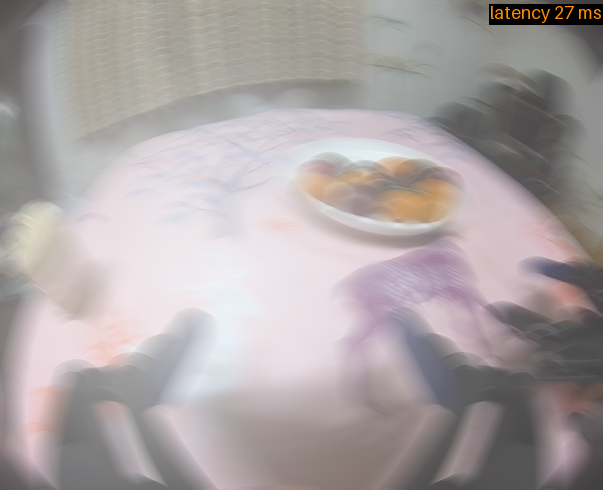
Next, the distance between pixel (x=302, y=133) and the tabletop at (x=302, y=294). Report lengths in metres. 0.405 m or so.
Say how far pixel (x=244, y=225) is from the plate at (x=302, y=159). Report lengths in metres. Straight line: 0.152 m.
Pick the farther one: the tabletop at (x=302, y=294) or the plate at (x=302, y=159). That would be the plate.
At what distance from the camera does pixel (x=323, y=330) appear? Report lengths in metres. That's 0.171 m.
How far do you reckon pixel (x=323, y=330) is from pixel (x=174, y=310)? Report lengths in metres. About 0.131 m, straight-line.
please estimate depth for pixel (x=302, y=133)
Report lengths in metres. Roughly 0.473 m.
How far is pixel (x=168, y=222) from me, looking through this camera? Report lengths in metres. Close to 0.271 m.
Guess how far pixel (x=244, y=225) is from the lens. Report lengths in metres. Depth: 0.260 m.
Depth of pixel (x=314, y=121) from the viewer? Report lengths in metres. I'd say 0.560 m.
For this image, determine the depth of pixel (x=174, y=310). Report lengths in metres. Somewhere near 0.182 m.
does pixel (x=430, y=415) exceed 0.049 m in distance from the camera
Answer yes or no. Yes.
